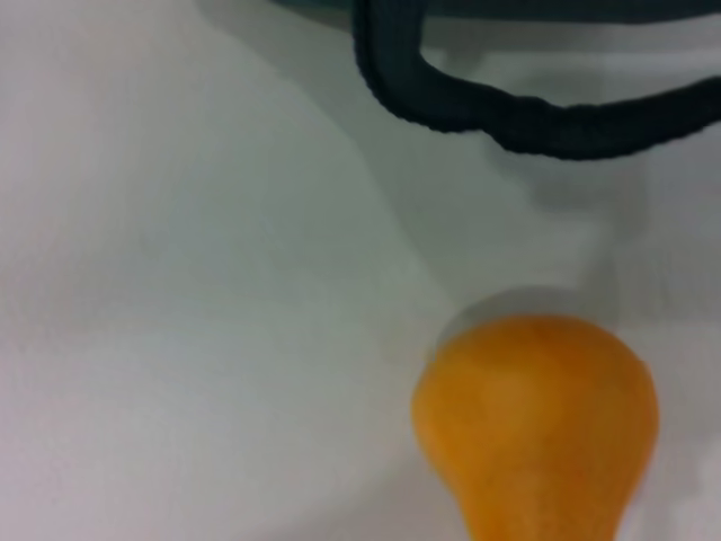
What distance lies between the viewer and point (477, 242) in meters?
0.26

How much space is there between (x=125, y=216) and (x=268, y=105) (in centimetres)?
6.7

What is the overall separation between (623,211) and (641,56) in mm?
59

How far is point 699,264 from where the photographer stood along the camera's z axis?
0.26 metres

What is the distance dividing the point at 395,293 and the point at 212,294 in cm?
6.9

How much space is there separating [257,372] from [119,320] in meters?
0.05

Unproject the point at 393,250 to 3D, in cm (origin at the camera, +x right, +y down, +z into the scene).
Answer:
(1.0, -0.8, 25.9)

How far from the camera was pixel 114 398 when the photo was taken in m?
0.25

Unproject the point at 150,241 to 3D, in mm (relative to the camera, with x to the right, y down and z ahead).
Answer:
(-81, -12, 254)

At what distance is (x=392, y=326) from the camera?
0.850 feet

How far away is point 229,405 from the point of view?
0.844 feet

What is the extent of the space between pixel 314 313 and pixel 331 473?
6.1 cm

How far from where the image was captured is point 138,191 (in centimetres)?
25.3

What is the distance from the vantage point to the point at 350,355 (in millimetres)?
258

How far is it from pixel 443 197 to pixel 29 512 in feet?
0.63

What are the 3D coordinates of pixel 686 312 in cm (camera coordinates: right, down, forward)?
(12.2, 1.5, 26.5)

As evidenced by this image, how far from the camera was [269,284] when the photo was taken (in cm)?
25.7

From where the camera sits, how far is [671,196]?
26.4 cm
